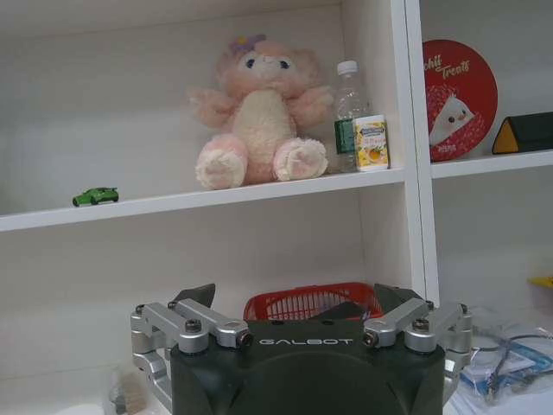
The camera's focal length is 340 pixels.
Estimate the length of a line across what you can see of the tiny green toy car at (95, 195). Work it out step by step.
Real size ≈ 7.4 cm
Edge pixels: (72, 199), (118, 193)
Size in pixels = √((118 - 72)² + (199 - 193)²) = 46 px
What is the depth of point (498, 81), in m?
0.691
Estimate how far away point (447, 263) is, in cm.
73.1
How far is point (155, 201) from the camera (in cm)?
44.8
